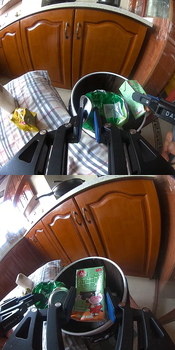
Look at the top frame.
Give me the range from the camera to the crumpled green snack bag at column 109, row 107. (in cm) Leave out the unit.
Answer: 12.9
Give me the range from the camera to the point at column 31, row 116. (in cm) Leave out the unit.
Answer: 13.0
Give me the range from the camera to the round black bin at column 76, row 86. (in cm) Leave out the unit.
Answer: 20.9
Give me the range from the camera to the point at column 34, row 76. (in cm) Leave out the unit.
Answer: 24.7
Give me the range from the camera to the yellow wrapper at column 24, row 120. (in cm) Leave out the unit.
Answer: 10.8
